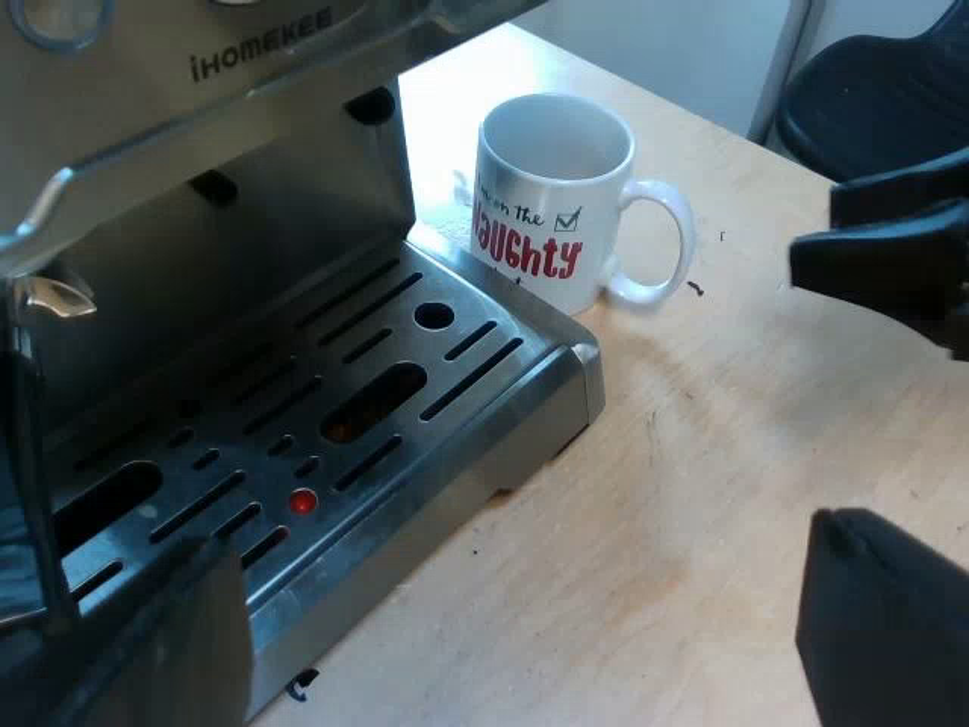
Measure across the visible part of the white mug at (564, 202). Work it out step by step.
Physical size ≈ 11.0 cm
Endpoints: (472, 197), (688, 211)
Apparent size = √((688 − 472)² + (211 − 197)²) = 216 px
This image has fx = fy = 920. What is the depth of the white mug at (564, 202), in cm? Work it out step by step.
Distance from the camera = focal length × physical size / apparent size = 920 × 11.0 / 216 = 46.9 cm
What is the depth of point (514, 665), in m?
0.373
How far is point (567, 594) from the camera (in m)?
0.397
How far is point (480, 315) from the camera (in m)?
0.424
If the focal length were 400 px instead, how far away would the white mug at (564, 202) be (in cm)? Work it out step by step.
Distance from the camera = focal length × physical size / apparent size = 400 × 11.0 / 216 = 20.4 cm
